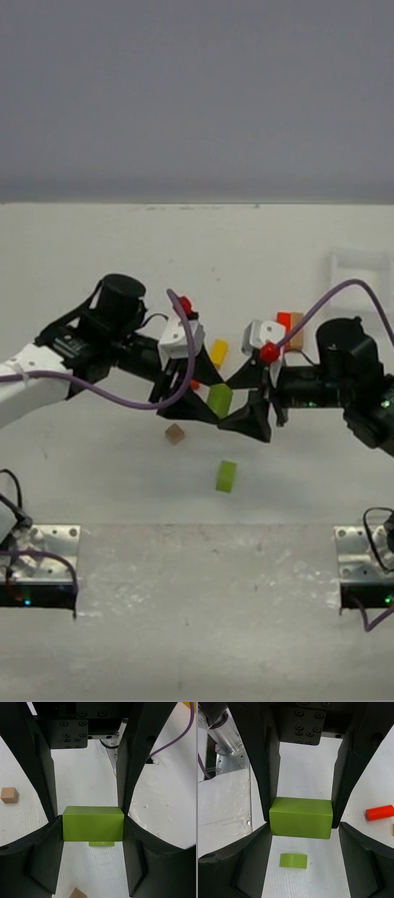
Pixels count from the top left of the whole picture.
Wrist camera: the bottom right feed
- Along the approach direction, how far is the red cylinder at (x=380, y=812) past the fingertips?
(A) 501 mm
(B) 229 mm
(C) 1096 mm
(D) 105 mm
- D
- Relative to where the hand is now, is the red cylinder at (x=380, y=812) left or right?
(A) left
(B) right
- B
